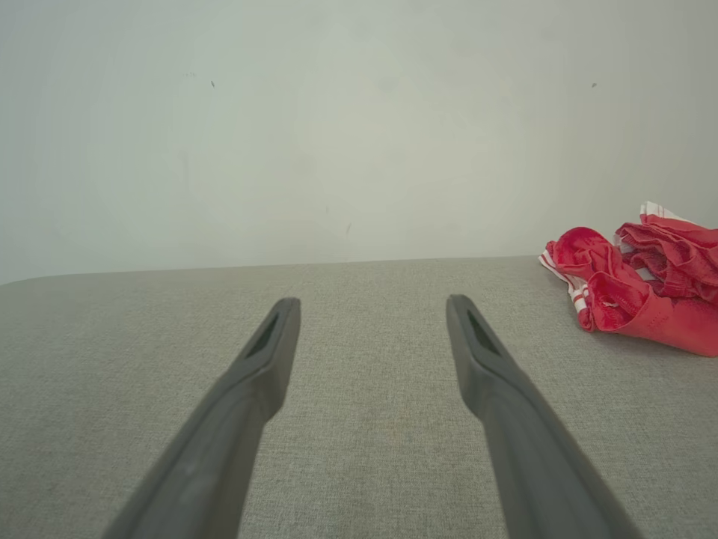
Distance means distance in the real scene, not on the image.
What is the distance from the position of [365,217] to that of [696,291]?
0.473 m

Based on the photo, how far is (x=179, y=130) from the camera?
65.1cm

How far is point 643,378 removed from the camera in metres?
0.243

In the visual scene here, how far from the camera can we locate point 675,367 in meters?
0.248

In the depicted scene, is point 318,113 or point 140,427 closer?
point 140,427

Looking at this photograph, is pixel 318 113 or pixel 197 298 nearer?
pixel 197 298

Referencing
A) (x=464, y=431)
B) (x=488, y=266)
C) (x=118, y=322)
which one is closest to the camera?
(x=464, y=431)

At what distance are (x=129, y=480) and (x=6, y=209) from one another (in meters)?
0.817

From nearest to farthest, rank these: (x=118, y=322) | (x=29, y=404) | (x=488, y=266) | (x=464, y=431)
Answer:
(x=464, y=431), (x=29, y=404), (x=118, y=322), (x=488, y=266)

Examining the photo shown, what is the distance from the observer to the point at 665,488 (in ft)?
0.564

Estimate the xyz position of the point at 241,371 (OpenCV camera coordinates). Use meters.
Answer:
(-0.026, 0.023, 0.084)

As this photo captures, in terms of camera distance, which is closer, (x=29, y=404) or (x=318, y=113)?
(x=29, y=404)

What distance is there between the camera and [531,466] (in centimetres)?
6.1

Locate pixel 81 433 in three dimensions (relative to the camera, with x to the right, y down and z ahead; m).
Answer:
(-0.183, 0.108, 0.244)

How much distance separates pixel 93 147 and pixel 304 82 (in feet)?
1.306

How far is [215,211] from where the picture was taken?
0.693m

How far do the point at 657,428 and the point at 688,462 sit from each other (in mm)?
25

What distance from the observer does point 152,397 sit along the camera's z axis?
267mm

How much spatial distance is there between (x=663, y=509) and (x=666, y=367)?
0.124 m

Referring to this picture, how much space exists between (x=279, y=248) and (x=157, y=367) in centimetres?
41.8

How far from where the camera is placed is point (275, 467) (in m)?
0.210

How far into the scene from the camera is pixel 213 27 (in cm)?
58.7

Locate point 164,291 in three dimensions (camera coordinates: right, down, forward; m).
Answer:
(-0.221, 0.026, 0.435)
